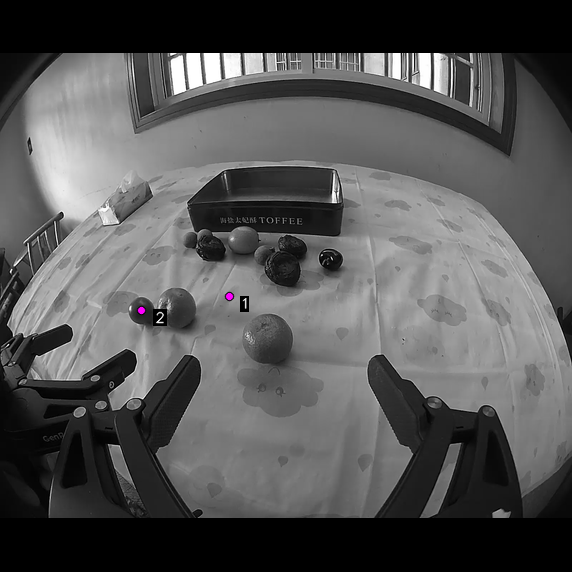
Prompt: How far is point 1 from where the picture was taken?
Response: About 9.2 inches.

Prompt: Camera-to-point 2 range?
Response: About 7.8 inches from the camera.

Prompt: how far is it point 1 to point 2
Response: 3.9 inches

